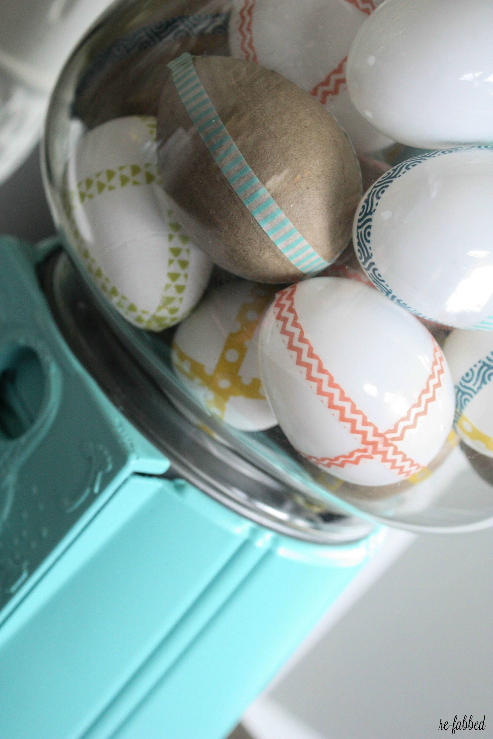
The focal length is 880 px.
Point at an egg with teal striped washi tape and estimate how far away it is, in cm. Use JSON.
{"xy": [255, 169], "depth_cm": 18.3}
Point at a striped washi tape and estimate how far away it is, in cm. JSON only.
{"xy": [241, 170], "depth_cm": 18.4}
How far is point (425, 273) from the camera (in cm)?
17.9
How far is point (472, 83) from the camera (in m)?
0.17
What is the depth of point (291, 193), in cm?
18.3
